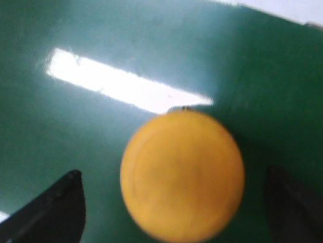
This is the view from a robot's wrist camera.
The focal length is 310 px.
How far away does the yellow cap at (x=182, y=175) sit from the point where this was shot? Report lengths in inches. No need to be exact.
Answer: 4
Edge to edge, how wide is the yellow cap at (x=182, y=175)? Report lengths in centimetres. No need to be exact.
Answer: 5
